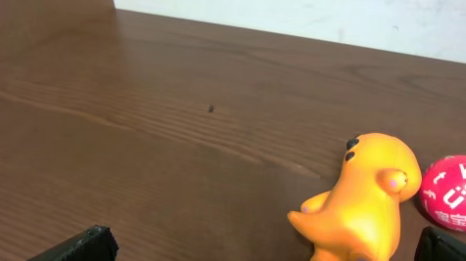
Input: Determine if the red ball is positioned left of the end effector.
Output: no
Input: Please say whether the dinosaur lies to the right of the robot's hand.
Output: yes
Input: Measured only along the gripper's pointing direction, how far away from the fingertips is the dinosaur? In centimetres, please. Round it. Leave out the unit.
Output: 10
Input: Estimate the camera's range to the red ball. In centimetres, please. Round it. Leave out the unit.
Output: 25
